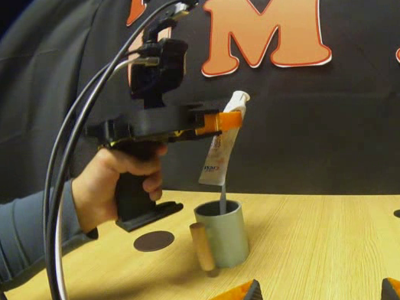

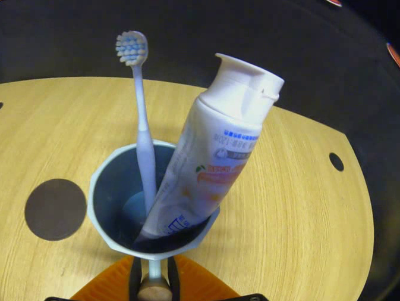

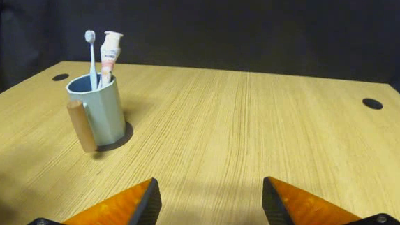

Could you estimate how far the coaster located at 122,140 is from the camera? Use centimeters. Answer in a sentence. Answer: I'd estimate 38.3 cm.
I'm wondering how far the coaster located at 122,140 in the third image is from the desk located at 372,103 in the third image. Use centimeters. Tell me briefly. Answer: About 58.9 cm apart.
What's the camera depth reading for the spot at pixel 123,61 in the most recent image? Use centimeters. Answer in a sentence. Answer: It's about 66.6 cm away.
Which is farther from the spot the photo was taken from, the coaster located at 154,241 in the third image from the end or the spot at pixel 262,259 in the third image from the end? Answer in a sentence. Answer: That's the coaster located at 154,241 in the third image from the end.
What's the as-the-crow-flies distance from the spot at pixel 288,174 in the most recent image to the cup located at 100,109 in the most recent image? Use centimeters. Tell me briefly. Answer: Roughly 30.2 cm in a straight line.
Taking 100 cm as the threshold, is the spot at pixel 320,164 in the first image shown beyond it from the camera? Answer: Nope.
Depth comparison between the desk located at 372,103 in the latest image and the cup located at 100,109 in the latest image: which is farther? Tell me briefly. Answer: Farther: the desk
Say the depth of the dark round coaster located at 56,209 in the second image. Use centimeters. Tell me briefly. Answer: Close to 18.5 cm.
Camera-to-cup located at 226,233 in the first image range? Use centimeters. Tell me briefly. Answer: Approximately 35.6 cm.
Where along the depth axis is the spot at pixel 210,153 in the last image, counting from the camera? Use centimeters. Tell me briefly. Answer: 35.5 cm from the camera.
